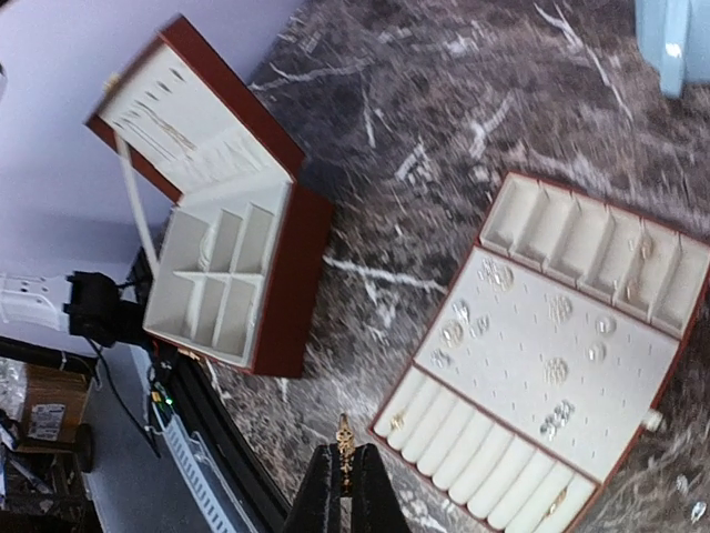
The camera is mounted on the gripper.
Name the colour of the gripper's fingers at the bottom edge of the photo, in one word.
Black
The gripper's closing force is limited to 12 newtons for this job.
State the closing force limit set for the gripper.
The gripper's closing force limit is 12 newtons.
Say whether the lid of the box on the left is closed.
No, the lid of the box on the left is open.
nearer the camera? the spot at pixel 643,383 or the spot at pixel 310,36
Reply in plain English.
Pretty sure it's the spot at pixel 643,383.
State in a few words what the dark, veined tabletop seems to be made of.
Marble or marble-look stone
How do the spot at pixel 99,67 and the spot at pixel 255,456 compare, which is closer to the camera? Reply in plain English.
the spot at pixel 255,456
